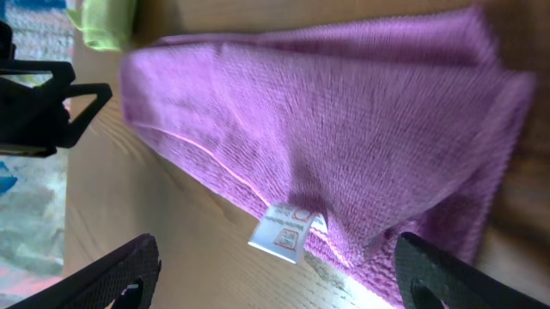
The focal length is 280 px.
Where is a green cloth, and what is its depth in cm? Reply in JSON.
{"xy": [104, 18], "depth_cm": 34.5}
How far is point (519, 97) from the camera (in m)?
0.089
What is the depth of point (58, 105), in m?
0.260
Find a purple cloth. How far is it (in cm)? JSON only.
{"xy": [350, 119], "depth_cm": 11.6}
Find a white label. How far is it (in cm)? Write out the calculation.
Pixel: (279, 235)
Endpoints: (259, 221), (305, 238)
Span in pixels = sqrt((305 - 259)**2 + (238 - 221)**2) = 49 px
Actual span ~ 2.0 cm
Distance from the camera = focal length * actual span / span in pixels = 280 * 2.0 / 49 = 11.4 cm
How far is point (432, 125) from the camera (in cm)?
10.0
